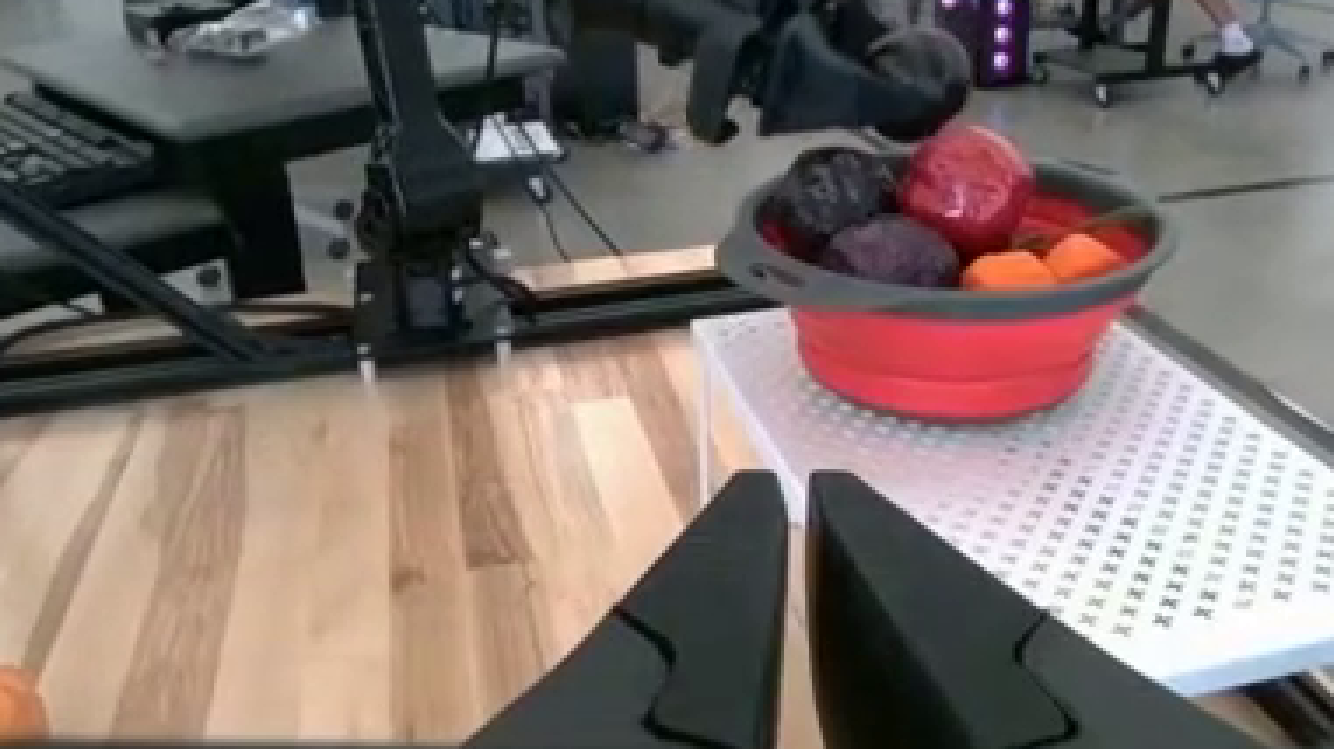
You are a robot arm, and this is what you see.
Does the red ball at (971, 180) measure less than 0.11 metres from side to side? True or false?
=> True
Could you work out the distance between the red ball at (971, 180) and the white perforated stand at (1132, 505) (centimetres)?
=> 15.9 centimetres
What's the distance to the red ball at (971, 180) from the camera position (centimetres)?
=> 51.4 centimetres
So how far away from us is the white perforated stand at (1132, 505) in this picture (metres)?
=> 0.453 metres
